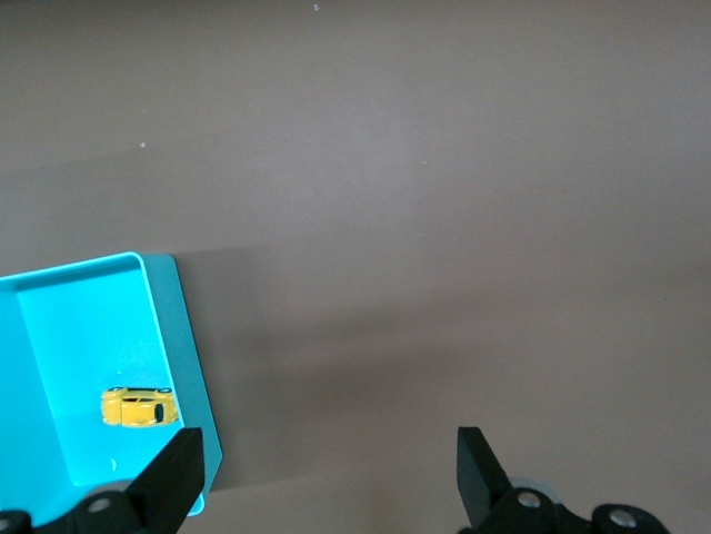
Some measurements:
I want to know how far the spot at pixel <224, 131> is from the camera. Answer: It's roughly 551 millimetres from the lens.
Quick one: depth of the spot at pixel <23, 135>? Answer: Maybe 552 millimetres.
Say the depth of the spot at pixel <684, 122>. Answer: Somewhere near 548 millimetres.
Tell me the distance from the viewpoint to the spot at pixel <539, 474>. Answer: Roughly 613 millimetres from the viewpoint.
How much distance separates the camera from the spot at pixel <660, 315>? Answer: About 581 millimetres.
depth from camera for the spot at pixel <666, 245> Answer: Approximately 569 millimetres.
